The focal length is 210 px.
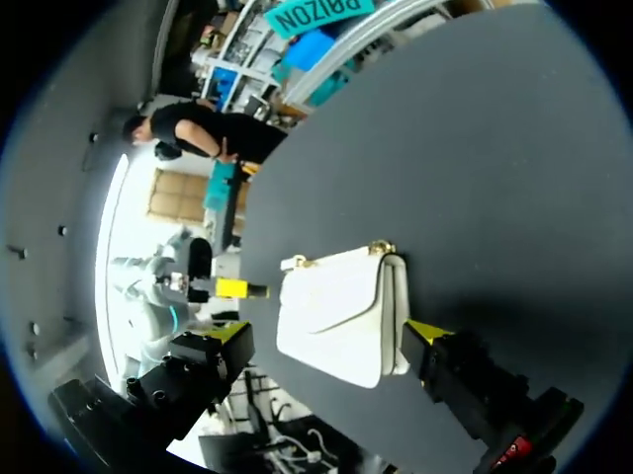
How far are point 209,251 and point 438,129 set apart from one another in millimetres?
407

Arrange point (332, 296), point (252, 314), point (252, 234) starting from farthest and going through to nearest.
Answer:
1. point (252, 234)
2. point (252, 314)
3. point (332, 296)

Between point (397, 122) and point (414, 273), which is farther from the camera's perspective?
point (397, 122)

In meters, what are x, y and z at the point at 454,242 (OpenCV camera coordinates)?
(0.123, -0.003, 0.177)

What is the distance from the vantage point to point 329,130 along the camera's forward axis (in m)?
0.388

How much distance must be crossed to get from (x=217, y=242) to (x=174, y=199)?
6.477 ft

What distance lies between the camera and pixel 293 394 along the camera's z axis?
1.229 feet

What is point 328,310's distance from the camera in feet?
0.745

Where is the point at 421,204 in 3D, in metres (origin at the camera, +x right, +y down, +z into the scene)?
(0.104, -0.045, 0.212)

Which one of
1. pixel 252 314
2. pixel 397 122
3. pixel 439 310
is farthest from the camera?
pixel 252 314

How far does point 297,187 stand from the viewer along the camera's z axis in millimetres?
462

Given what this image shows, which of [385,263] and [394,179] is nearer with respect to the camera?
[385,263]

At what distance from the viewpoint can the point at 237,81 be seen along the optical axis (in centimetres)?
203.2

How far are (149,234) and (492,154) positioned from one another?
3.483m

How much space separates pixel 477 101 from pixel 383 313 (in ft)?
0.854

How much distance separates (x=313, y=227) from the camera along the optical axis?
1.252 feet

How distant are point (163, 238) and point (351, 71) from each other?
3087 mm

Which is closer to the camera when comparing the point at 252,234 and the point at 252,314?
the point at 252,314

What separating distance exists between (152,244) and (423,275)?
3.362m

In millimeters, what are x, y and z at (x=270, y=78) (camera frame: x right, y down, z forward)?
(-754, -2225, 2060)

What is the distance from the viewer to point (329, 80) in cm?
156.1

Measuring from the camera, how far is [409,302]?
0.207m

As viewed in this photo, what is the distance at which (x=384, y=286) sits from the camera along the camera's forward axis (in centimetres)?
18.7
